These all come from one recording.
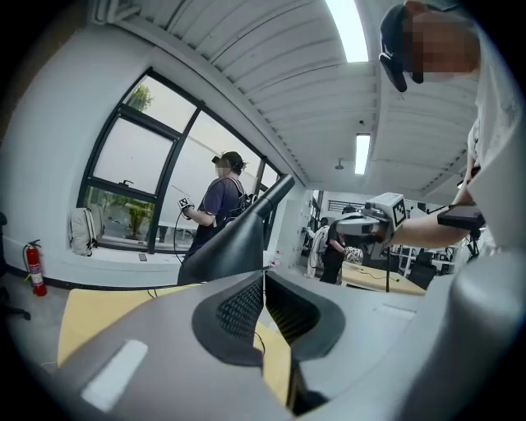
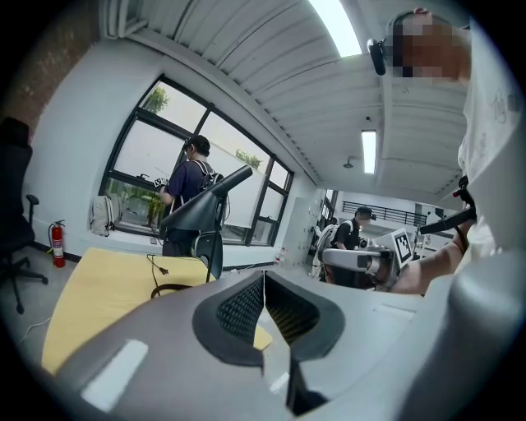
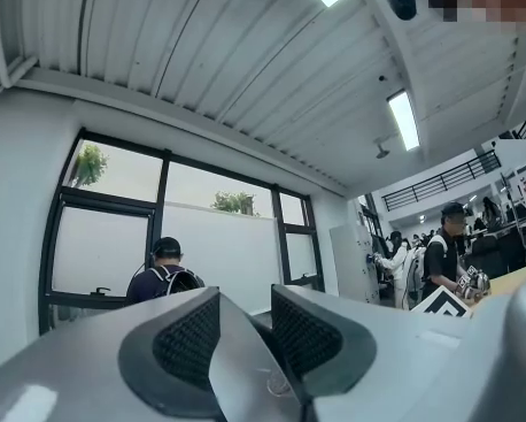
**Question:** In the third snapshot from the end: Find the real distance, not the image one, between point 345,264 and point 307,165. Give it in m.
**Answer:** 2.58 m.

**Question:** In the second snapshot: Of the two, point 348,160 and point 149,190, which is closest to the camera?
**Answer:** Point 149,190.

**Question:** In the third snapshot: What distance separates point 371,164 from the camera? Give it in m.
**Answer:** 2.98 m.

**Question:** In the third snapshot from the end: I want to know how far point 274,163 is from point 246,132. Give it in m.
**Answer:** 1.15 m.

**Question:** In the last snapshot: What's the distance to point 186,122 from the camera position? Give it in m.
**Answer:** 1.44 m.

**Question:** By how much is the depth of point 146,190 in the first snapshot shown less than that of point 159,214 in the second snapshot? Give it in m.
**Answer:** 0.34 m.

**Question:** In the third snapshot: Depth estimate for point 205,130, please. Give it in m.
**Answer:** 1.58 m.

